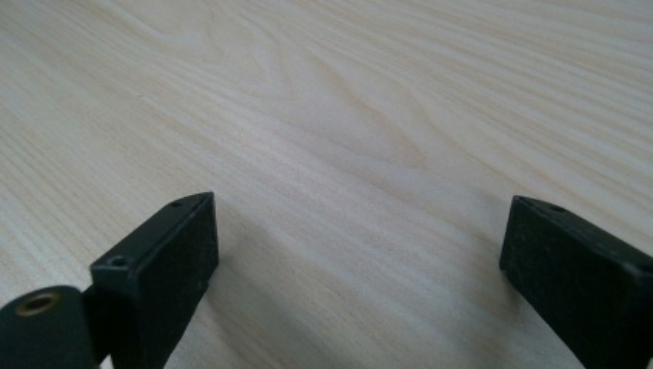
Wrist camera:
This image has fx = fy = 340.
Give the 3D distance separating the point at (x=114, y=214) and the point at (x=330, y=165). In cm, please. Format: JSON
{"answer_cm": 7}
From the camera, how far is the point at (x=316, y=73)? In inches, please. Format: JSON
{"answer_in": 5}
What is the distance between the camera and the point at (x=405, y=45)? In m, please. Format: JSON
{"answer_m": 0.15}
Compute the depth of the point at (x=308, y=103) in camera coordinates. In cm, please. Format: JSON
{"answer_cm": 13}
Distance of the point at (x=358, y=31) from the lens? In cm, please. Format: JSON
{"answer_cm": 15}
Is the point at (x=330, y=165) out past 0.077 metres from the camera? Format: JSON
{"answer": true}
